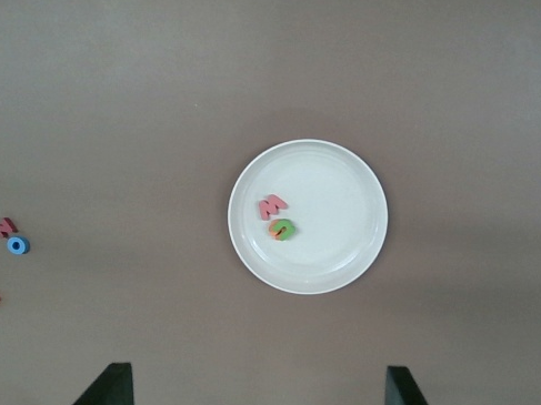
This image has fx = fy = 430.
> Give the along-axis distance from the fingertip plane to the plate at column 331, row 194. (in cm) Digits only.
38.9
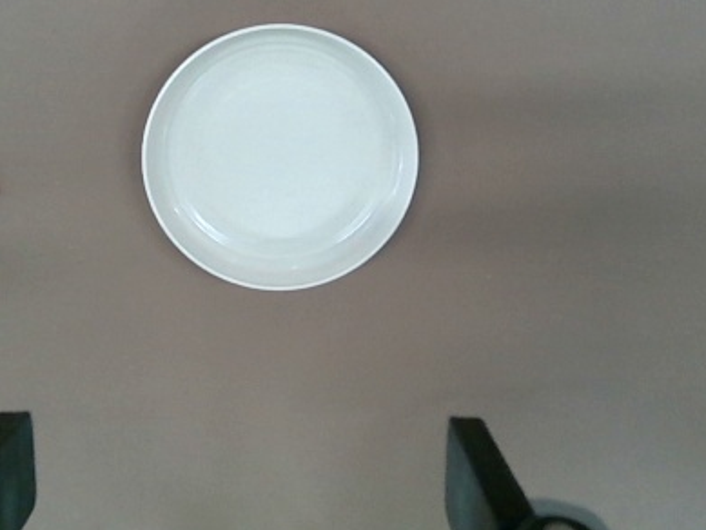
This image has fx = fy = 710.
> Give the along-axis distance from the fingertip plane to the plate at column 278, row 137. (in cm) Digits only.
36.4
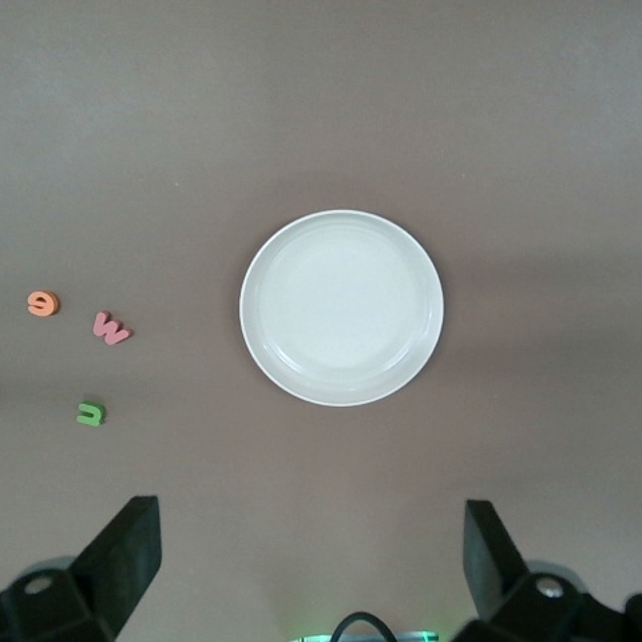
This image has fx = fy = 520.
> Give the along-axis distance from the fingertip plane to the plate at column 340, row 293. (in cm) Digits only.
36.3
